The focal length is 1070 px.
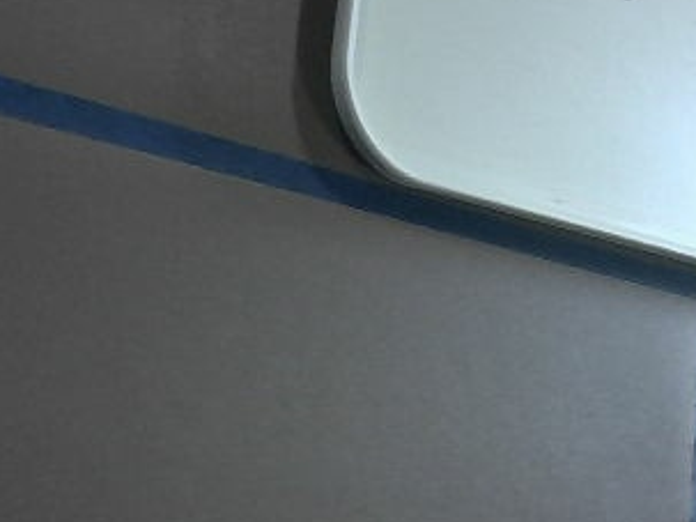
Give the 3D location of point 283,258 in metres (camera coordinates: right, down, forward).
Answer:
(-0.019, -0.001, 0.313)

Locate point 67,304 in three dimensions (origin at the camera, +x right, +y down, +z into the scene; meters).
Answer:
(-0.070, 0.011, 0.275)

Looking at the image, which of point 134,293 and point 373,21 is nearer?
point 134,293

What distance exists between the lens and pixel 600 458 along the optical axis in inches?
15.14

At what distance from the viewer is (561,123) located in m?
0.387

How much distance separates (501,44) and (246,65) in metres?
0.105

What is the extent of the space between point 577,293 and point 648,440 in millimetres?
66

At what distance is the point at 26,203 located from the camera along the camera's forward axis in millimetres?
271

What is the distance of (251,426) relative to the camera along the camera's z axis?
0.991 feet

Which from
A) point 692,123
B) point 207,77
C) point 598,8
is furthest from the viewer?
point 692,123

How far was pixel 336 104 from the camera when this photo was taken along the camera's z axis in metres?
0.324

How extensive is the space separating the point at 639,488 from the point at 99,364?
0.216m

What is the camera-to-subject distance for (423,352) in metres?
0.341

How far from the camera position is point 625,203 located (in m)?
0.402

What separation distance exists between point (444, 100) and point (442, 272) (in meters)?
0.058

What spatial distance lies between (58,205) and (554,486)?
0.641ft

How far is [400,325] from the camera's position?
1.102ft

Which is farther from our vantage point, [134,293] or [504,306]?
[504,306]

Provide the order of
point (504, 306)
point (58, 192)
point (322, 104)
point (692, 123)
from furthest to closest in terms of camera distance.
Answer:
point (692, 123), point (504, 306), point (322, 104), point (58, 192)

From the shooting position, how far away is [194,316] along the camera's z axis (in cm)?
29.5

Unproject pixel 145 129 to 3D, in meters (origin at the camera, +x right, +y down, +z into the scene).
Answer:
(-0.054, -0.035, 0.291)

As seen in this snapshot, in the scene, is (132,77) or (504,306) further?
(504,306)

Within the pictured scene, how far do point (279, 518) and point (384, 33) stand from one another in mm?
153
